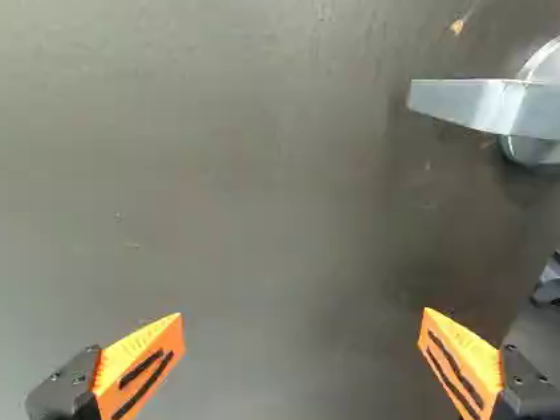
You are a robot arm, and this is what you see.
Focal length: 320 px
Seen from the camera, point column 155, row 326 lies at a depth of 6 in.
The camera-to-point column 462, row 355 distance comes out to 5 in.
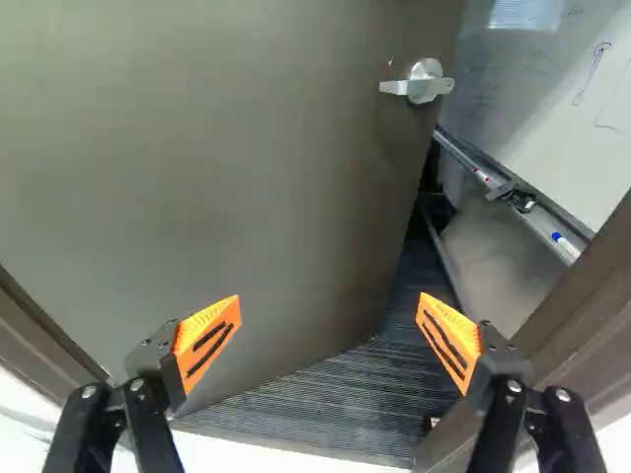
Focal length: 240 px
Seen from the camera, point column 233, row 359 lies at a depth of 31 in.
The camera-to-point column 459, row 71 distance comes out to 54 in.
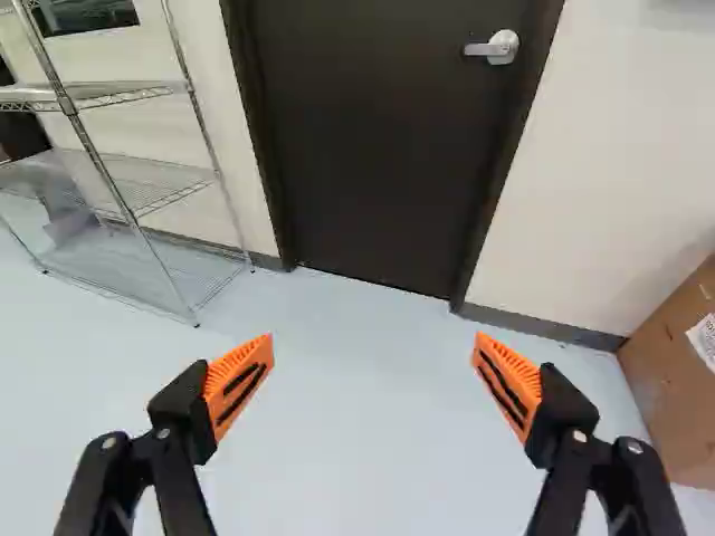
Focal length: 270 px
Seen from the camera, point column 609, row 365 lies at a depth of 43 in.
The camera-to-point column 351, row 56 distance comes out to 34 in.
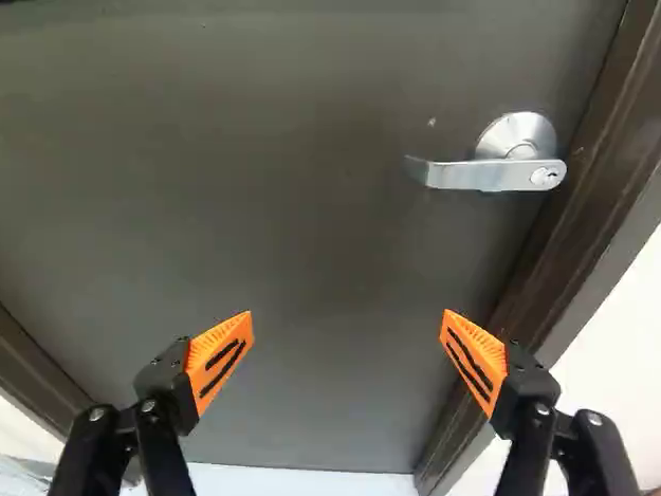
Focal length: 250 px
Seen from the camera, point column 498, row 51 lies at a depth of 9 in.
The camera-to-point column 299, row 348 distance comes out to 18 in.
